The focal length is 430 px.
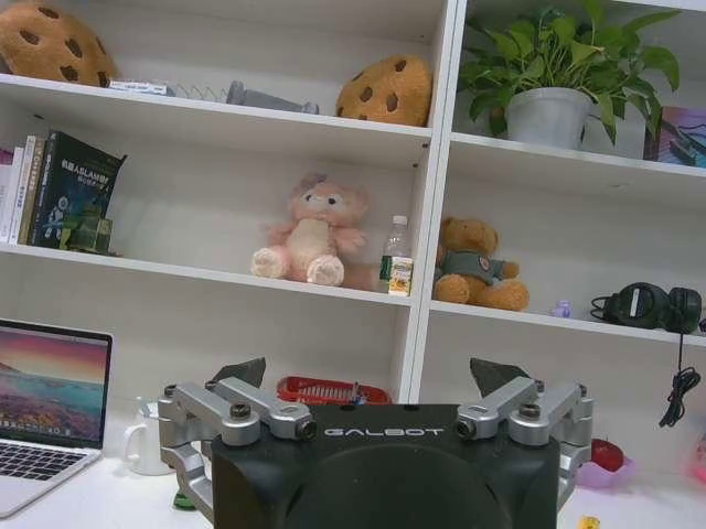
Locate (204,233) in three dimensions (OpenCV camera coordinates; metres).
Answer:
(-0.370, -0.089, 1.098)

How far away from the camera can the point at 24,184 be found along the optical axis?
917 mm

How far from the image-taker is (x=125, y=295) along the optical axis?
1086 millimetres

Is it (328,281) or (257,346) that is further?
(257,346)

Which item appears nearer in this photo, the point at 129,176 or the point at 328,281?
the point at 328,281

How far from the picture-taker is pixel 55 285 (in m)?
1.086

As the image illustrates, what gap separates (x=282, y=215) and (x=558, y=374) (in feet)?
2.632

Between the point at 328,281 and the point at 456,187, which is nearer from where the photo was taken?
the point at 328,281

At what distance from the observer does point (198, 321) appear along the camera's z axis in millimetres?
1083

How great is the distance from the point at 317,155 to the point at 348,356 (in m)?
0.507

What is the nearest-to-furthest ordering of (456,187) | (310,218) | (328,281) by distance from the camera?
(328,281)
(310,218)
(456,187)

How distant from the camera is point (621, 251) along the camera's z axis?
3.619ft

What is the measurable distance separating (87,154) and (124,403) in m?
0.601

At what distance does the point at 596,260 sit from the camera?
3.613ft

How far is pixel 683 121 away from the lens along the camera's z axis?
0.958 m

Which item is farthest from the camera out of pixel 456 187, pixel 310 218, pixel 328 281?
pixel 456 187

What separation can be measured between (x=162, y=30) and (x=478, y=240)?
980 mm

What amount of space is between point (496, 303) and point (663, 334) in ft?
1.064

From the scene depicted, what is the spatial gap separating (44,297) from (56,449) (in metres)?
0.516

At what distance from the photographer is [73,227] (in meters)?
0.975

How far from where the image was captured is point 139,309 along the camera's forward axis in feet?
3.556

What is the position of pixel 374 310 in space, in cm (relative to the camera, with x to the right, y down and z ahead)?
(6.2, 10.7, 108.3)

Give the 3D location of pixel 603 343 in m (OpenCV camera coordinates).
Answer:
(0.642, 0.191, 1.083)
